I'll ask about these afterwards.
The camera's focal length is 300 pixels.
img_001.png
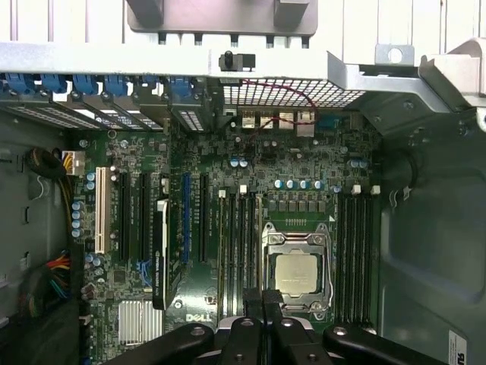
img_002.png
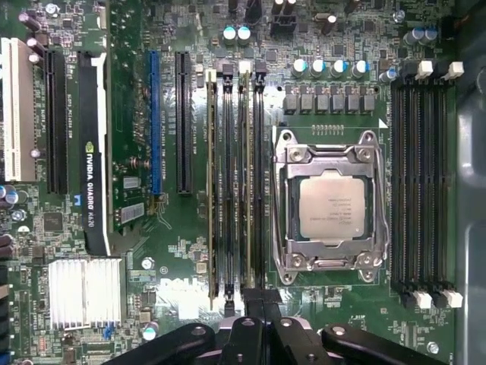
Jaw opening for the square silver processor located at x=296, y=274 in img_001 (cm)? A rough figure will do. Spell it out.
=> four centimetres
